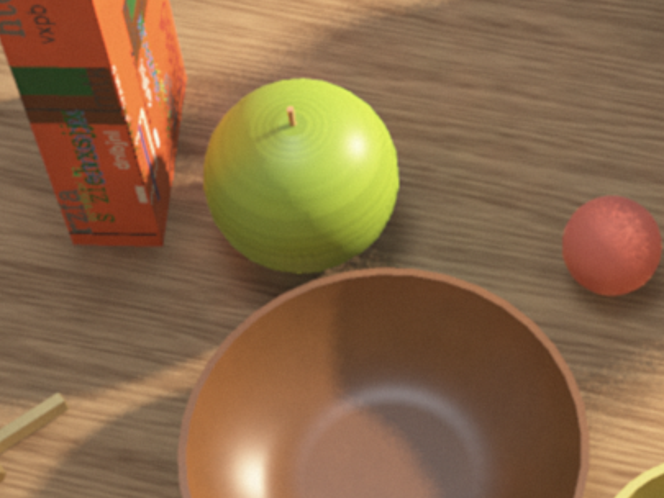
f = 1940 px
What is the distance between the camera and the box at <89, 22>? Roughly is fine. -> 68 cm, roughly.
Work out how far the hex key at <10, 436> is from the camera's viewpoint. Roughly is fine. -> I'd say 76 cm.
Distance from the box at <89, 22> to pixel <145, 9>? Roughly is fine. -> My estimate is 8 cm.
Tell me the distance from the camera to pixel <269, 479>. Roughly is fine. -> 74 cm, roughly.
Checking: how far is pixel <145, 9> from my camera right now? Roughly is fine. -> Depth: 76 cm.
Tell me the distance between the hex key at <10, 436> and pixel <340, 225>. Roughly is fine. -> That's roughly 15 cm.
